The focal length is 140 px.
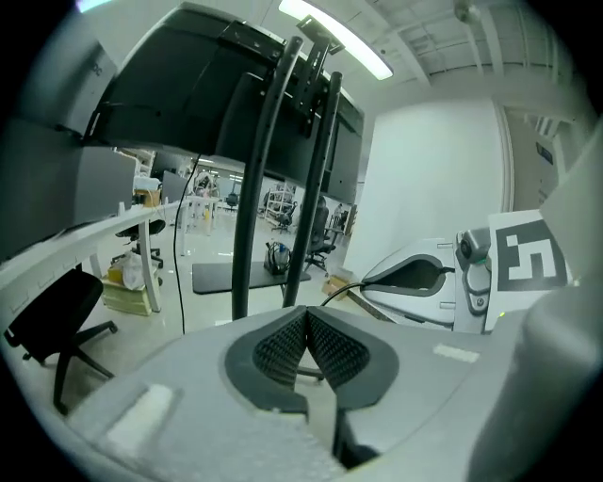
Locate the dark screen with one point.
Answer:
[188,95]

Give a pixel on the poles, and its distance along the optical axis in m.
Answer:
[255, 186], 0.322 m

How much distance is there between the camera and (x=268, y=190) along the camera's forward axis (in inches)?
186.10

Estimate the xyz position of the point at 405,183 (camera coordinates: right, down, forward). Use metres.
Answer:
(1.012, -0.556, 1.182)

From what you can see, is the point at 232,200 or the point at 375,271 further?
the point at 232,200

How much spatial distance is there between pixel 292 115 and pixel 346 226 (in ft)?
15.174

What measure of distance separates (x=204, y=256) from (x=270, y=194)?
349.0 cm

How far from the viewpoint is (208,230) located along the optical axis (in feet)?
9.445

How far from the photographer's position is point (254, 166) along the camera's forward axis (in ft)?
1.006

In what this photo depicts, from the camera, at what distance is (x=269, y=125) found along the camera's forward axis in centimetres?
29.2

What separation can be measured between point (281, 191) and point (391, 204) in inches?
155.86

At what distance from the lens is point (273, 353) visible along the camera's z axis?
6.4cm

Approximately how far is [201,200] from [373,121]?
3387 millimetres

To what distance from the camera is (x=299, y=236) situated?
0.479m

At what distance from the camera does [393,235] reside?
1.276 metres

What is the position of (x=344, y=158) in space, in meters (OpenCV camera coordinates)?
(0.211, -0.416, 0.663)

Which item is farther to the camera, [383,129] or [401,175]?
[383,129]

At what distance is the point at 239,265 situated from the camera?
1.138 ft

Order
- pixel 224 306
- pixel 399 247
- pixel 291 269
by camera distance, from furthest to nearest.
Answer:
1. pixel 399 247
2. pixel 224 306
3. pixel 291 269
